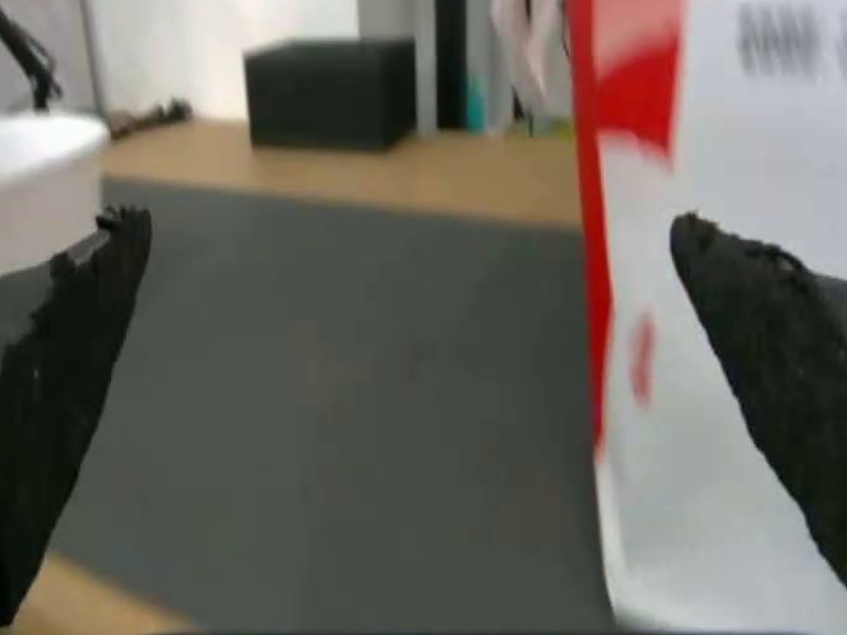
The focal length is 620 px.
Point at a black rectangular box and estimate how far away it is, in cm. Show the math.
Pixel: (319, 93)
Edge pixels: (248, 94), (415, 94)
Apparent size = 415 - 248 = 167 px
Real size ≈ 22.2 cm
Depth = focal length * real size / apparent size = 620 * 22.2 / 167 = 82.4 cm
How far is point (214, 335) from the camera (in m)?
0.44
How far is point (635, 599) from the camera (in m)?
0.24
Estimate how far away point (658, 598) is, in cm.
23.1
